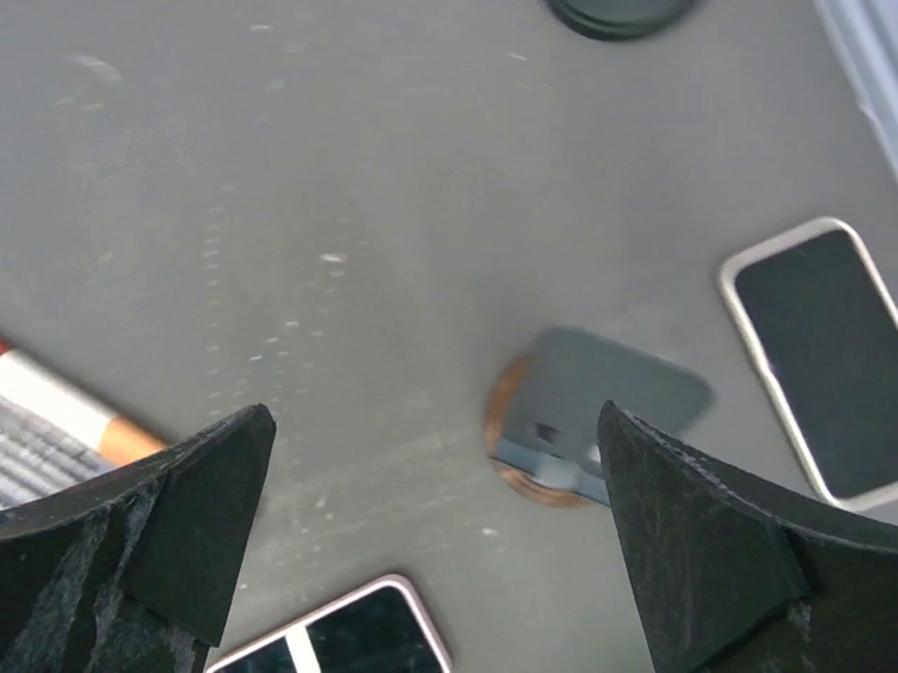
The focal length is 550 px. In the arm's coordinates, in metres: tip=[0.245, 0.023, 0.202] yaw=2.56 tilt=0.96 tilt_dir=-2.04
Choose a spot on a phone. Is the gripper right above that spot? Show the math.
Phone: pixel (375, 630)
Where the gripper would land: (488, 397)
Error right in the image ~ -0.070 m
Error up in the image ~ -0.144 m
Image right, in the arm's axes = (cos(yaw), sin(yaw)) = (cos(2.56), sin(2.56)) = (-0.836, 0.549)
Image up, in the arm's axes = (-sin(yaw), cos(yaw)) = (-0.549, -0.836)
Move = error right * image right + error up * image up = -0.070 * (-0.836, 0.549) + (-0.144) * (-0.549, -0.836) = (0.138, 0.082) m
Goal = tip + move = (0.245, 0.023) + (0.138, 0.082) = (0.383, 0.105) m
Distance to move = sqrt(0.138**2 + 0.082**2) = 0.161 m
Lined up (within 0.02 m)? 0.161 >= 0.02, so no
